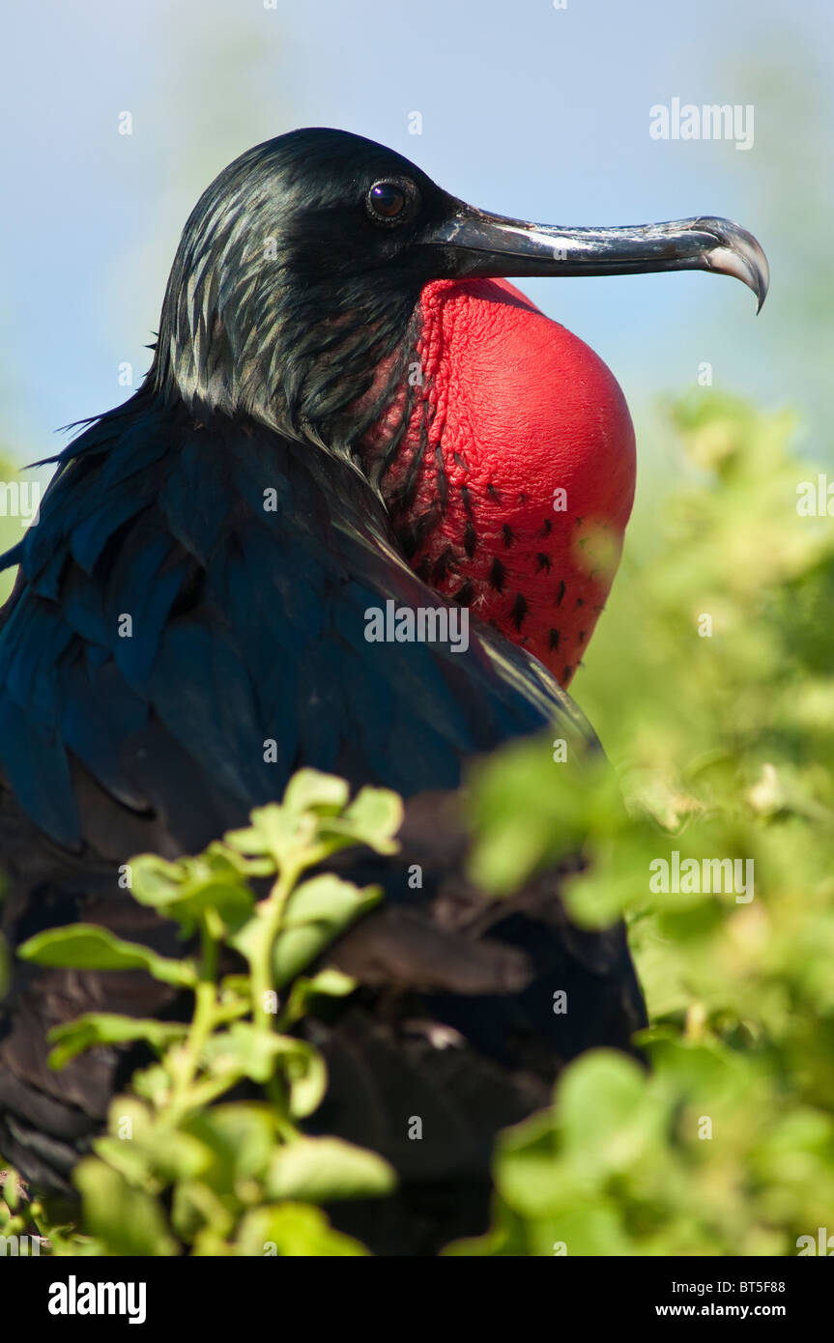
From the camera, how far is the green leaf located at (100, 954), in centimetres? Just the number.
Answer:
65.9
